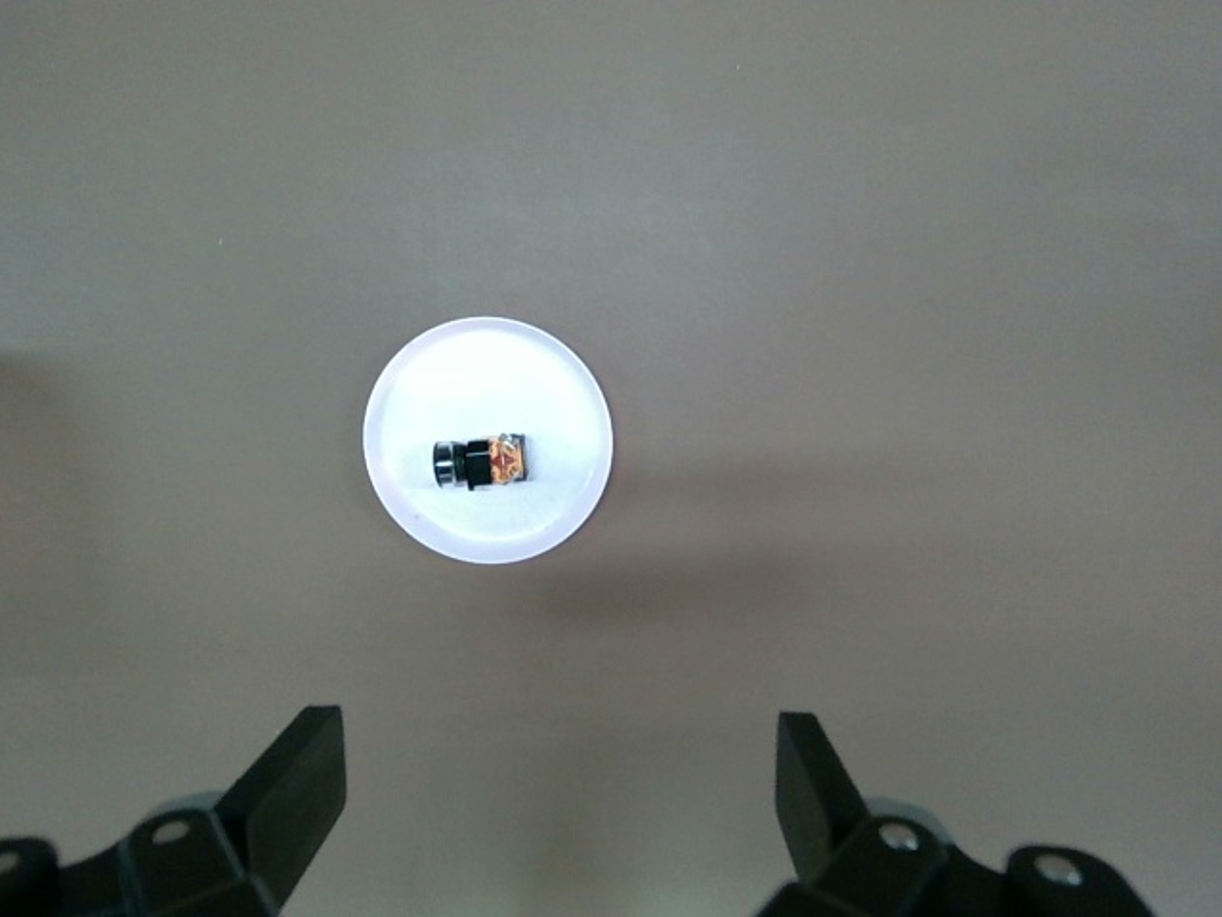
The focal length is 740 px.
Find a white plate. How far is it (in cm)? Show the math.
Location: (478, 377)
Edges: (365, 440), (611, 440)
Size in pixels = 611 - 365 = 246 px
Actual size ~ 18.5 cm
Distance = focal length * actual size / size in pixels = 740 * 18.5 / 246 = 55.7 cm
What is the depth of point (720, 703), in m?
0.598
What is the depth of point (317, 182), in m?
0.537
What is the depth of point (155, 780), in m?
0.607
